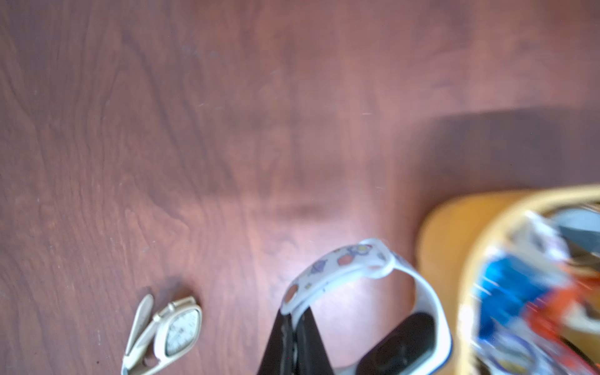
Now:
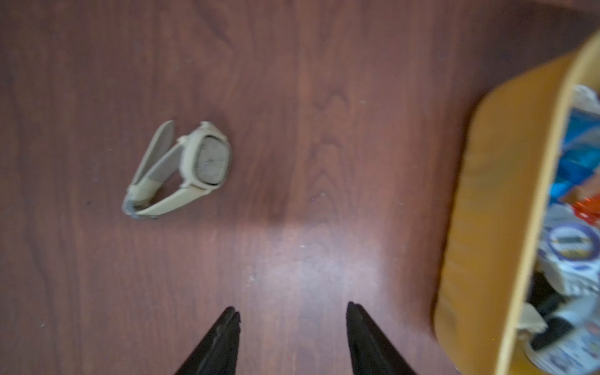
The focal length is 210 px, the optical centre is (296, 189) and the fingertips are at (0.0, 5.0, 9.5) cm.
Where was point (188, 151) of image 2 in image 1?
[160, 335]
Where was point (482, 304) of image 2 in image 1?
out of view
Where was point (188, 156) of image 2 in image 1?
[160, 340]
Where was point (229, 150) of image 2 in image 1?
[198, 310]
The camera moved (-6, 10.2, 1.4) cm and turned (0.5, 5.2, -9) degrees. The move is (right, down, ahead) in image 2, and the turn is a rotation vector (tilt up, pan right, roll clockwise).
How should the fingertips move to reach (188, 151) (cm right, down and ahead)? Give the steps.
Match in image 1: (160, 335)
Lens distortion: small
With the camera's turn undone = (160, 335) rotated by (-0.5, -5.2, 9) degrees = (107, 322)
Shift in y = 322 - 151 = 171 px
Pixels from centre = 322 - 189 = 133 px
Depth = (focal length * move down - pixels from centre * move ahead) / shift = (210 * 10.2 - 133 * 1.4) / 171 = (2142 - 186.2) / 171 = 1955.8 / 171 = 11.4 cm
Right of the camera = (x - centre x) * depth / focal length = (188 - 296) * 11.4 / 210 = -5.9 cm
Down from the camera = (y - centre y) * depth / focal length = (151 - 189) * 11.4 / 210 = -2.1 cm
Offset = (right, down, depth) - fingertips = (-5.9, -2.1, 11.4) - (0.0, 5.0, 9.5) = (-5.9, -7.1, 1.9) cm
If I closed now, would that point be between the fingertips? no
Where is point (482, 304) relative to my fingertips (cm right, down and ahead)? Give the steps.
Match in image 1: out of view, so can't triangulate
Depth ≈ 13.2 cm
Right of the camera ≈ 11.8 cm
Down from the camera ≈ 6.8 cm
Offset = (right, down, depth) - fingertips = (11.8, 6.8, 13.2) - (0.0, 5.0, 9.5) = (11.8, 1.8, 3.7) cm
If I closed now, would that point be between the fingertips? no
